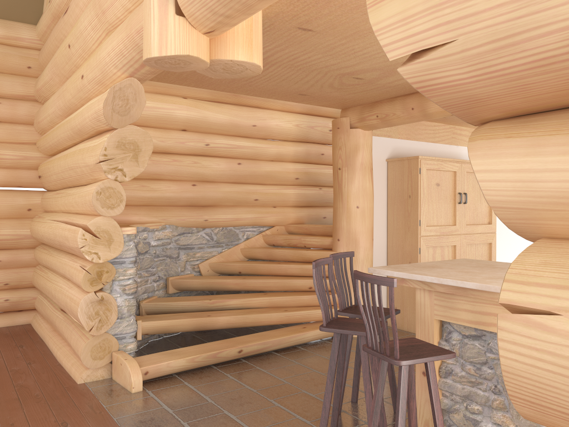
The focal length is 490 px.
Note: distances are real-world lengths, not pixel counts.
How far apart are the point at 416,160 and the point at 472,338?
3804 millimetres

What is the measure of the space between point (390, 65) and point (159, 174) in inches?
131

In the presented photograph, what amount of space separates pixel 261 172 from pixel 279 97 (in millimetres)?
1613

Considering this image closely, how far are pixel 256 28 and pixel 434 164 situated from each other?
4.25 metres

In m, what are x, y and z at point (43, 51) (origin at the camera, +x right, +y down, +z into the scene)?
(-3.33, -2.23, 6.81)

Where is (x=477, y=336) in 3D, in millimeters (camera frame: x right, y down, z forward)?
(1244, 793, 3176)

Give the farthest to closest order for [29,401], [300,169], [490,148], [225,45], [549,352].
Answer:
1. [300,169]
2. [29,401]
3. [225,45]
4. [490,148]
5. [549,352]

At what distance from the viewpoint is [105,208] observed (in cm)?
477

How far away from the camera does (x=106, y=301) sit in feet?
15.9

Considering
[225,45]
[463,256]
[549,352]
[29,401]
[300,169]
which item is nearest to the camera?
[549,352]

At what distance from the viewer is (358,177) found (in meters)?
6.54

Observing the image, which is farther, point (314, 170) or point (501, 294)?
point (314, 170)

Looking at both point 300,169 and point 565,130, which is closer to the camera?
point 565,130

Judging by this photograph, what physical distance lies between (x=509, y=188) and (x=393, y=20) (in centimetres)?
56

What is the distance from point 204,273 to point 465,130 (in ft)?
15.9

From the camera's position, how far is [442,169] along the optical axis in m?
6.88

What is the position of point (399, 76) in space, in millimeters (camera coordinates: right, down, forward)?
(1168, -1388, 4993)

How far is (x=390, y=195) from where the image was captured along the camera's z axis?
23.1ft

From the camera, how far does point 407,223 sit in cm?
680

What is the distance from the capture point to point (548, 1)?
1.03 meters

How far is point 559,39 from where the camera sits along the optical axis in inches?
40.8

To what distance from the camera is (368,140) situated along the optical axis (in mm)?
6569

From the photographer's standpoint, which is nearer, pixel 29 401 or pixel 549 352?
pixel 549 352
